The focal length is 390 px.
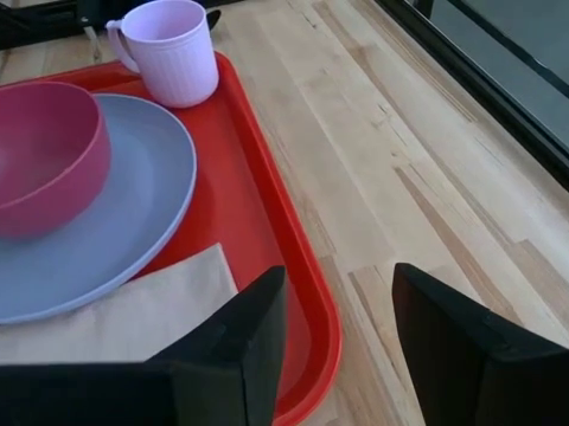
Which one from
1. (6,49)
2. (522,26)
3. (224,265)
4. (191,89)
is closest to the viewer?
(224,265)

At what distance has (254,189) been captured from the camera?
1.236ft

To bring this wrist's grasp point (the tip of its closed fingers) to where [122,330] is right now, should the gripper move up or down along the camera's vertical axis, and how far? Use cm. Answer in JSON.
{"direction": "down", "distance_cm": 7.0}

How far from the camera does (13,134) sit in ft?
1.202

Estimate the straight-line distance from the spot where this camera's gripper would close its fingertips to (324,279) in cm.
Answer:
19.2

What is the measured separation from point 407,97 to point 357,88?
60mm

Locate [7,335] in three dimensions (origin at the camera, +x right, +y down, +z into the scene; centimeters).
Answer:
(-20.7, 9.2, 29.4)

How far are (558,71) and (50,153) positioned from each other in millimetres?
2331

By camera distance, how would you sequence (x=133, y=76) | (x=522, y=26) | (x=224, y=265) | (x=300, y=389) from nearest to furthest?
(x=300, y=389) < (x=224, y=265) < (x=133, y=76) < (x=522, y=26)

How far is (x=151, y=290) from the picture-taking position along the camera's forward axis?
0.309 meters

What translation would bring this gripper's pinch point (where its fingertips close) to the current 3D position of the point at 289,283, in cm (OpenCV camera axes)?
(-1.1, 3.9, 20.7)

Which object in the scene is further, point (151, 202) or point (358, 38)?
point (358, 38)

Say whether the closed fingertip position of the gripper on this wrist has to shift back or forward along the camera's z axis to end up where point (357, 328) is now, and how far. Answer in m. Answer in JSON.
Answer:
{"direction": "forward", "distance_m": 0.183}

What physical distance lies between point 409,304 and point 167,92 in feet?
1.320

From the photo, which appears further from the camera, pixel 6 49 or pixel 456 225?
pixel 6 49

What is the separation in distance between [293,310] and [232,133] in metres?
0.215

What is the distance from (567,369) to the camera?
4.2cm

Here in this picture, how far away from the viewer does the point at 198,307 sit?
0.981 ft

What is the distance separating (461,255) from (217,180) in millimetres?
238

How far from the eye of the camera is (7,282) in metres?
0.326

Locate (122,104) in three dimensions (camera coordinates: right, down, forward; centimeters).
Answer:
(-17.2, -11.6, 41.8)

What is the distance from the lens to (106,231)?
35.5 centimetres

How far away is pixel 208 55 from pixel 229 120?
0.071 m

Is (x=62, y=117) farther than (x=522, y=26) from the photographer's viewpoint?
No

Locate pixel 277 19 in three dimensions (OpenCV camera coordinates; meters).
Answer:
(-0.009, -0.288, 0.572)

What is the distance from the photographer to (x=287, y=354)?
28.1 centimetres

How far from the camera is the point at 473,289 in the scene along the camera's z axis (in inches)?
11.85
